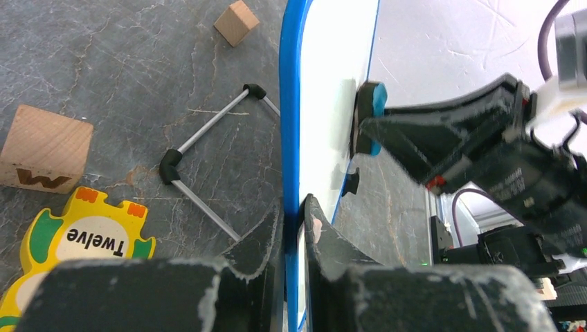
> Forward distance along the approach axis, fingertips to the wooden block seen at <43, 155>, in centimetres?
0.9 centimetres.
> Suppose you drive the end effector forward by 10 centimetres. Would you still come up short of the small wooden cube seen at <237, 21>?
A: No
B: Yes
B
> to reach the wooden block seen at <43, 155> do the jaws go right?
A: Yes
B: No
B
